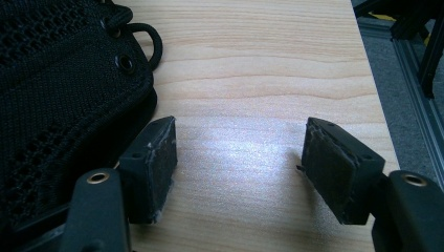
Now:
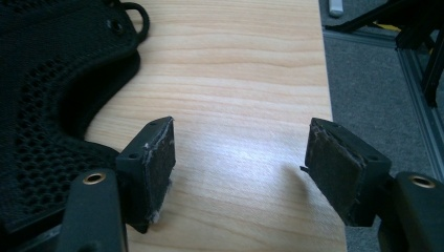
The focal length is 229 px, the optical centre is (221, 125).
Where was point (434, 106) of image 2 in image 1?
[430, 97]
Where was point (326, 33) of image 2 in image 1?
hidden
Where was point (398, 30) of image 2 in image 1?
[393, 20]
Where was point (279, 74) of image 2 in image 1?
[327, 109]
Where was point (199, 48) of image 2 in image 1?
[225, 78]
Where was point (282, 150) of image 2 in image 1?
hidden
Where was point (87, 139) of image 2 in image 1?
hidden
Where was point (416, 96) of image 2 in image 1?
[413, 87]
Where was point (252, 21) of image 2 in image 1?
[284, 39]
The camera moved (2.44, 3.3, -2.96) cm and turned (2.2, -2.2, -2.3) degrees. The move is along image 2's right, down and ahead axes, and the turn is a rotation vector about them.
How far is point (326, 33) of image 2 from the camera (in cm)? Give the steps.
Same point in image 1: hidden, so can't triangulate
Depth by eye ≈ 114.8 cm
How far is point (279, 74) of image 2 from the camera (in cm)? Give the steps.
Same point in image 1: (327, 109)
Lens distortion: small
With the camera's turn undone = (327, 109) rotated by (-2.2, 2.2, 2.3) degrees = (338, 122)
Parallax in x = 338 − 279 = 59 px
Pixels from centre = 338 − 221 = 117 px
Depth = (focal length × move right − pixels from centre × move ahead) ÷ parallax = (229 × 2.44 − 117 × (-2.96)) ÷ 59 = (558.76 − (-346.32)) ÷ 59 = 905.08 ÷ 59 = 15.3 cm
